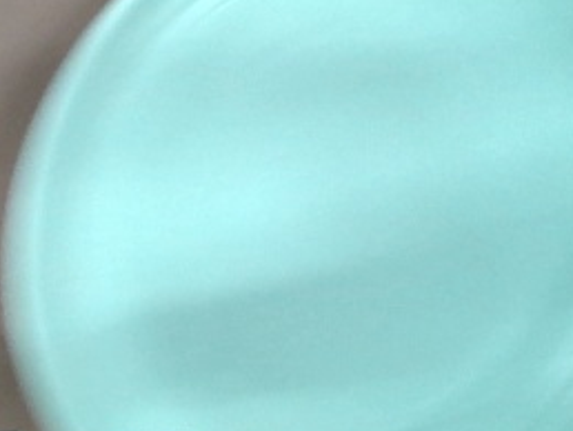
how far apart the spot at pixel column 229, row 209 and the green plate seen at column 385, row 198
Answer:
around 4.5 centimeters
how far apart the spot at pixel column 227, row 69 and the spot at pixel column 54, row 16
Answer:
around 4.7 centimeters
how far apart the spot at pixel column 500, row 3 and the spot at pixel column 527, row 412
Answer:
around 12.3 centimeters
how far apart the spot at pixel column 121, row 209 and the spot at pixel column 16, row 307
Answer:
around 4.2 centimeters
